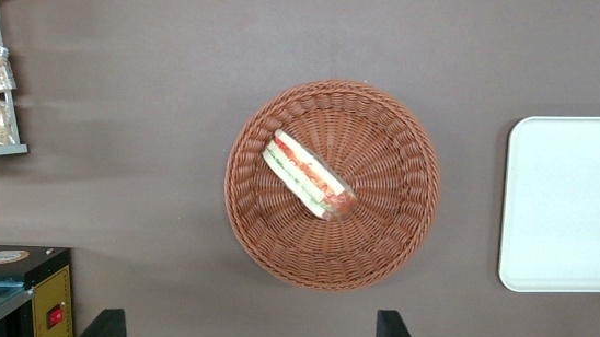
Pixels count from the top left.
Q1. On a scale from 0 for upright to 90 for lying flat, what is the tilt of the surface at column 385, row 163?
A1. about 86°

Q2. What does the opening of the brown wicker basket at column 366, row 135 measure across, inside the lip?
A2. about 276 millimeters

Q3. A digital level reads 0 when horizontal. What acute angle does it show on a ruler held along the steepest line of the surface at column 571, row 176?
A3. about 0°

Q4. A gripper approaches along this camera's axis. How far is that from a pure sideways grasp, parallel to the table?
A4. about 84°

